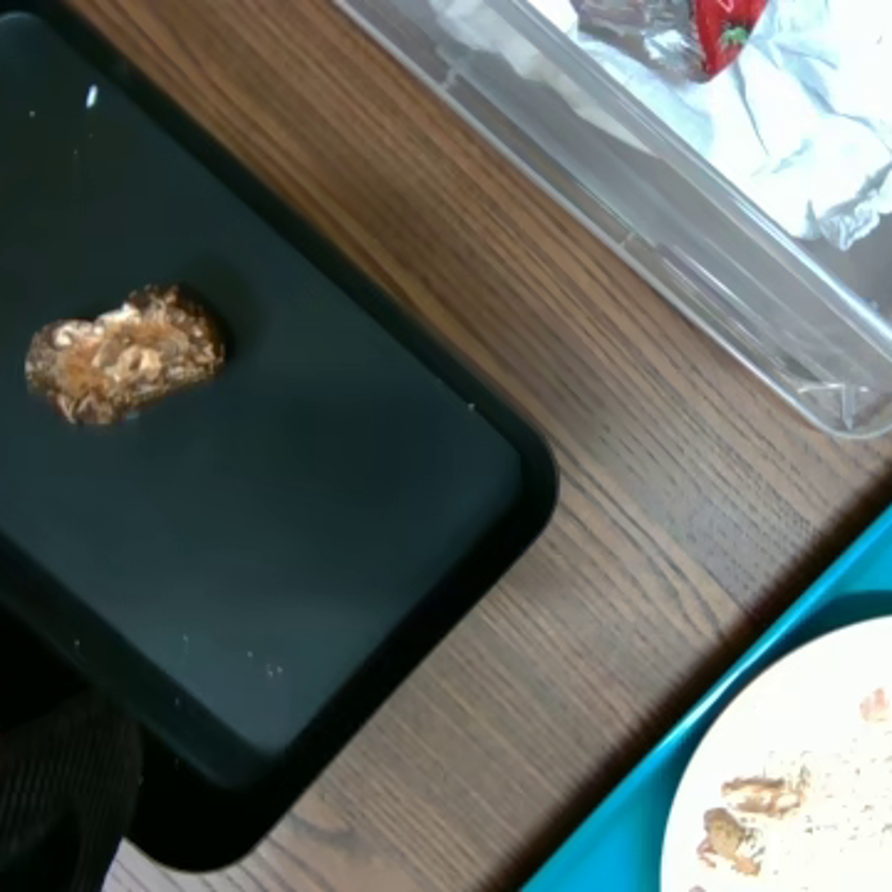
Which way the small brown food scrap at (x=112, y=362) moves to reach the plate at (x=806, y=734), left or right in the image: right.
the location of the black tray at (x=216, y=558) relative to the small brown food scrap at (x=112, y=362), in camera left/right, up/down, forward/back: 2.4 cm to the right, 6.9 cm down and 2.8 cm forward
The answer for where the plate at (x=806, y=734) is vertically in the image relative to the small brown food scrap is down.
